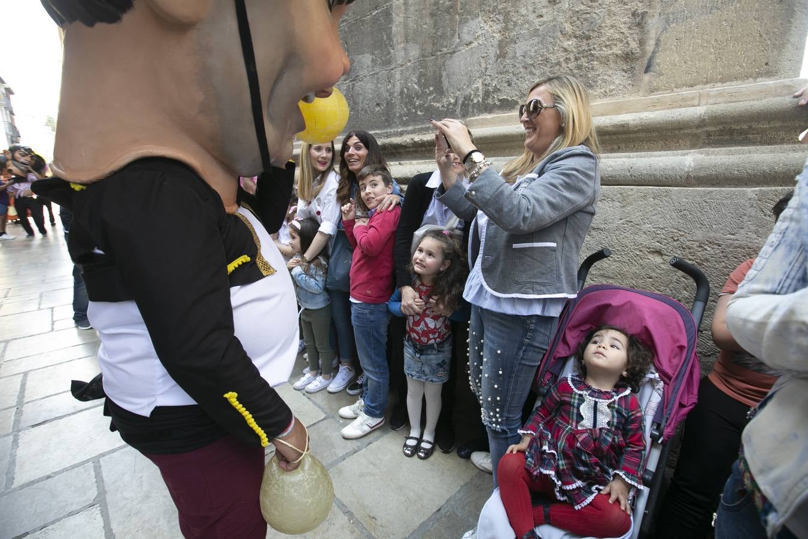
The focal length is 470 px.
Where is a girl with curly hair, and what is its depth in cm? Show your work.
Pixel: (430, 332)
Edge pixels: (418, 457), (441, 230)
Span in the image = √((441 - 418)² + (457 - 230)²) = 228 px
True span ≈ 108.1 cm
Depth = focal length · true span / span in the image = 470 · 108.1 / 228 = 222.8 cm
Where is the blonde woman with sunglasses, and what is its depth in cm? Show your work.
Pixel: (521, 243)
Edge pixels: (495, 485), (547, 78)
Span in the image = √((547 - 495)² + (485 - 78)²) = 410 px
True span ≈ 146.6 cm
Depth = focal length · true span / span in the image = 470 · 146.6 / 410 = 168.1 cm
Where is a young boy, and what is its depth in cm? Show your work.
Pixel: (371, 296)
Edge pixels: (361, 436), (373, 164)
Span in the image = √((373 - 361)² + (436 - 164)²) = 272 px
True span ≈ 141.7 cm
Depth = focal length · true span / span in the image = 470 · 141.7 / 272 = 244.8 cm
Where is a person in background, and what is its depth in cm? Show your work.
Pixel: (450, 395)
Edge pixels: (419, 175), (443, 451)
Span in the image = √((443 - 419)² + (451 - 175)²) = 277 px
True span ≈ 138.3 cm
Depth = focal length · true span / span in the image = 470 · 138.3 / 277 = 234.7 cm
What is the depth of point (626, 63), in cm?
220.3
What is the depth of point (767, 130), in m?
1.898
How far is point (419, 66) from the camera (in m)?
3.036
